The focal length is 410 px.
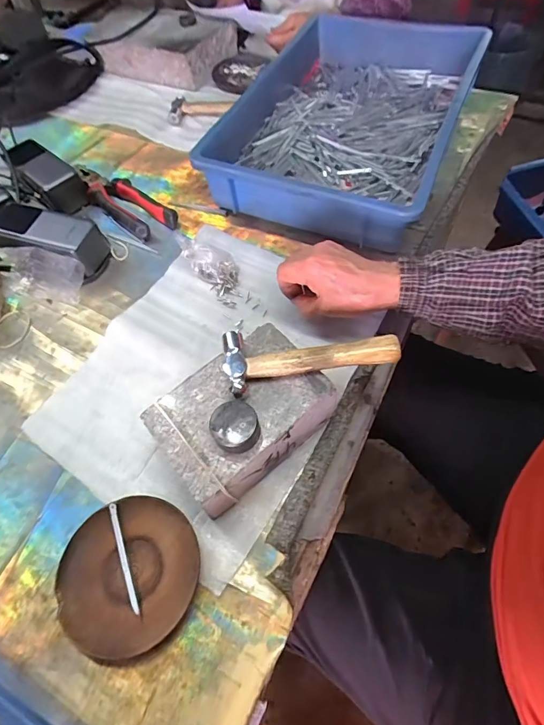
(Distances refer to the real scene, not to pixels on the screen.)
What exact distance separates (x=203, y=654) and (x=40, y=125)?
2.712 ft

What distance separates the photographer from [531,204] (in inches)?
27.27

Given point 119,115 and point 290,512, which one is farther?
point 119,115

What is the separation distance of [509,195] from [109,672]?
804 mm

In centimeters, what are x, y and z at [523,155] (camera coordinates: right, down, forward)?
(87.0, -71.6, 142.8)

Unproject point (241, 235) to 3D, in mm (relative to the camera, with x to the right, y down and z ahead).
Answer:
(-41, -172, 563)

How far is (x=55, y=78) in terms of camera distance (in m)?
0.751

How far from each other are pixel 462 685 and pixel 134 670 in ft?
0.834

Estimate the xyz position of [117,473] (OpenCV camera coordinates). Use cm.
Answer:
(-14.6, 10.5, 39.3)

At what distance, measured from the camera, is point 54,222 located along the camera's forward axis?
0.513 meters

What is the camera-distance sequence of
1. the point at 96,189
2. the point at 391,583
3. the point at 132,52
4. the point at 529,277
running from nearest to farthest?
the point at 529,277
the point at 391,583
the point at 96,189
the point at 132,52

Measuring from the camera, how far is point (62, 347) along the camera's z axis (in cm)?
47.9

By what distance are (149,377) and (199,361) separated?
5.5 cm

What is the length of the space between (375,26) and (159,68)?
387 millimetres

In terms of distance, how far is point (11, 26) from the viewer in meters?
0.874

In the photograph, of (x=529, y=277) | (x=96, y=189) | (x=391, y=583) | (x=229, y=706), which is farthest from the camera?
(x=96, y=189)

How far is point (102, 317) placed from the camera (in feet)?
1.620

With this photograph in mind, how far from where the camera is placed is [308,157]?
0.613 metres

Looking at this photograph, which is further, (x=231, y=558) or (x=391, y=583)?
(x=391, y=583)

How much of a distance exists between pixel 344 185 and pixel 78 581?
1.847 ft

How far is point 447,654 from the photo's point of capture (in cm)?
33.3

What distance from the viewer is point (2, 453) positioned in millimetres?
421

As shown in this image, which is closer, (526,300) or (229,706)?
(229,706)
